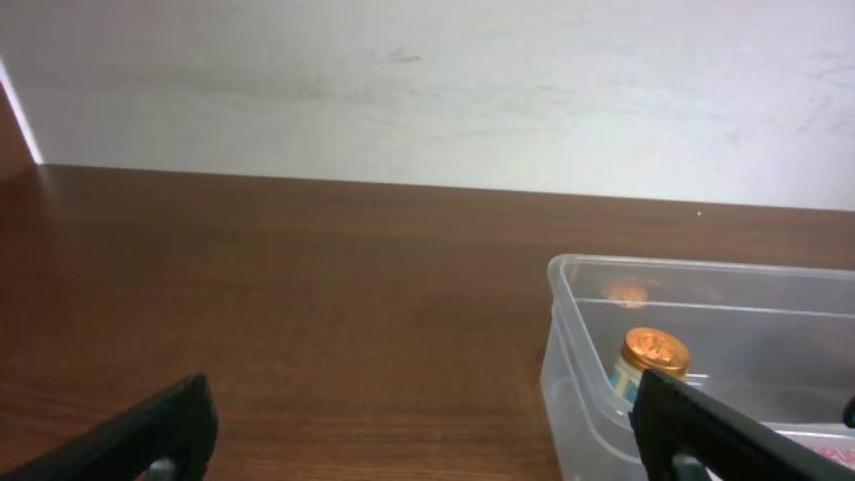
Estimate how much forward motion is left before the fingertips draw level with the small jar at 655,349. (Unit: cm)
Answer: 15.3 cm
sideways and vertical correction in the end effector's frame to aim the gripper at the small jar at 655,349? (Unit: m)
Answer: Right 0.149 m, down 0.116 m
